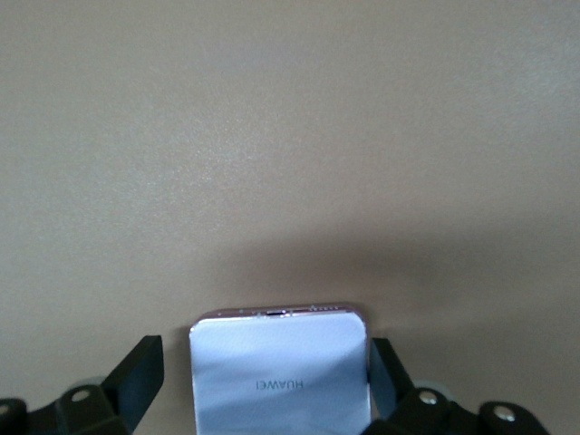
<question>please estimate depth for the pale lilac-white flip phone at [282, 362]
I need it in cm. A rough figure will do.</question>
<answer>14 centimetres</answer>
